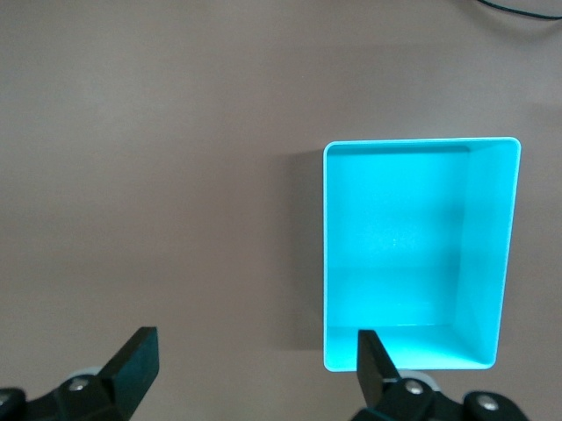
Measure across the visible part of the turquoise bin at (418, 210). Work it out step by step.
Real span: about 25.1 cm
Opposite edges: (324, 254), (507, 254)
Apparent span = 507 - 324 = 183 px
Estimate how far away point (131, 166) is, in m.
0.523
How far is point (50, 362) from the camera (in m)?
0.599
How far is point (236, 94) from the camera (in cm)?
49.8
